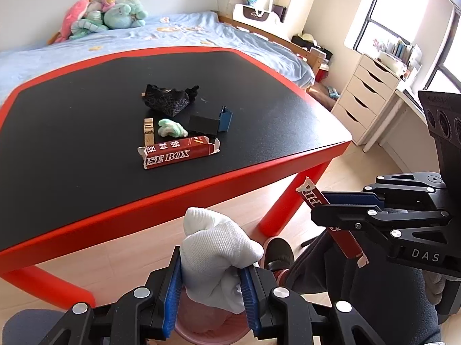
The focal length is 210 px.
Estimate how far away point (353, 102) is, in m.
1.156
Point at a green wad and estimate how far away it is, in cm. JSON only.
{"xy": [172, 128], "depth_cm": 23.9}
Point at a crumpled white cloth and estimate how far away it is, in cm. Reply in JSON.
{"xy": [216, 254], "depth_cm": 9.2}
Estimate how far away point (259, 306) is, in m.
0.071
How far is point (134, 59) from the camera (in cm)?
40.2
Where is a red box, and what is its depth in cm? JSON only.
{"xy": [174, 151], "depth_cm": 22.2}
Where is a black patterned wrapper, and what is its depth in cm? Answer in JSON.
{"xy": [168, 100], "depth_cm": 26.0}
